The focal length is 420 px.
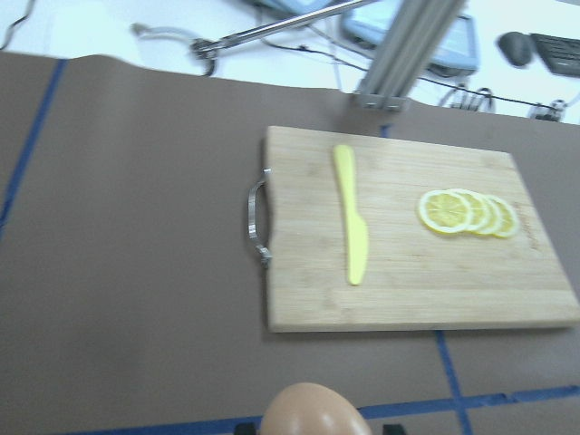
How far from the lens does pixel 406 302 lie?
1.286 feet

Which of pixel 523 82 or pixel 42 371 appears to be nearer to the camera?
pixel 42 371

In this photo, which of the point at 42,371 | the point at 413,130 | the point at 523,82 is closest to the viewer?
the point at 42,371

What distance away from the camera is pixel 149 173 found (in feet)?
1.408

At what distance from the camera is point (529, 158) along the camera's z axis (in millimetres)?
599

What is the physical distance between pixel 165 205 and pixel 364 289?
208 mm

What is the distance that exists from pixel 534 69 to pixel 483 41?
129 mm

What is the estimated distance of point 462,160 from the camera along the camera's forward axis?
0.524 m

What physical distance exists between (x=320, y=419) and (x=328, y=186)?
309 mm

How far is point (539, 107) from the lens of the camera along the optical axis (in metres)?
0.855

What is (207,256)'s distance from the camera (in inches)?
15.43

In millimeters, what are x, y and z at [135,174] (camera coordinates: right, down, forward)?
(-156, -46, 425)

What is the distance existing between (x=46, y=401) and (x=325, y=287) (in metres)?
0.232

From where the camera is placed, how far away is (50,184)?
1.301 feet

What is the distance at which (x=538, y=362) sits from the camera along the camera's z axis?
411 mm

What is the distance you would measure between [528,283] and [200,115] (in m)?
0.403

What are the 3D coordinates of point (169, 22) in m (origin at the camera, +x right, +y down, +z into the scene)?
(-0.211, -0.344, 0.732)

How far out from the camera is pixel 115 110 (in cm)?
46.6

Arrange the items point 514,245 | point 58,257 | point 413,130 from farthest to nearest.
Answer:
point 413,130, point 514,245, point 58,257

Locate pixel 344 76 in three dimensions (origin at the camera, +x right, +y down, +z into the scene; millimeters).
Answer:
(100, -265, 778)

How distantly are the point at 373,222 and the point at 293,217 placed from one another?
85 mm

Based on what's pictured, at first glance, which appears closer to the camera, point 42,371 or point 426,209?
point 42,371

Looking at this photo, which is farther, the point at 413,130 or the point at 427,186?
the point at 413,130
